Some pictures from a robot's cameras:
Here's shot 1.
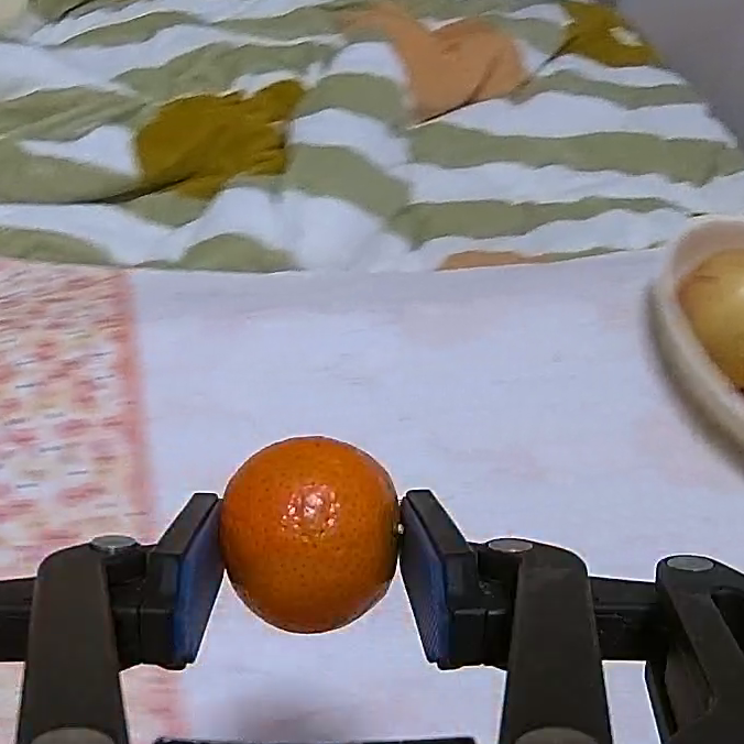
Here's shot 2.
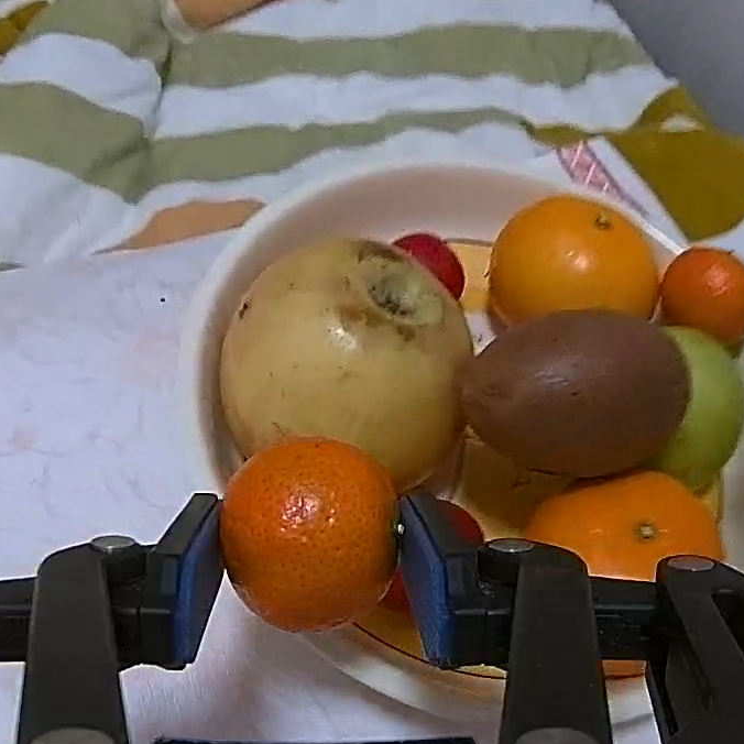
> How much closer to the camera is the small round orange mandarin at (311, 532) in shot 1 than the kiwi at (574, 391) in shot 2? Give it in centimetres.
5.6 cm
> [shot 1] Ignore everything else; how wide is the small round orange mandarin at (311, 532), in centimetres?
about 3.0 cm
